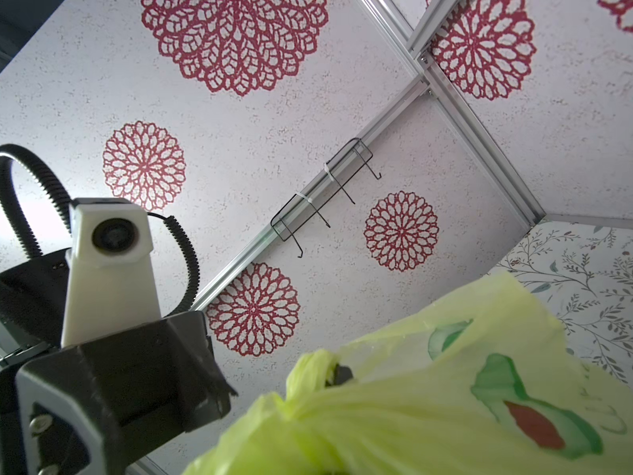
Q: distance from camera to the spot at (451, 93)?
A: 52.5 centimeters, roughly.
Q: Distance between the spot at (575, 242) and the spot at (225, 233) please
A: 65.9 centimeters
Q: What's the distance to the spot at (544, 200) from the camera position?
A: About 52.7 centimeters from the camera.
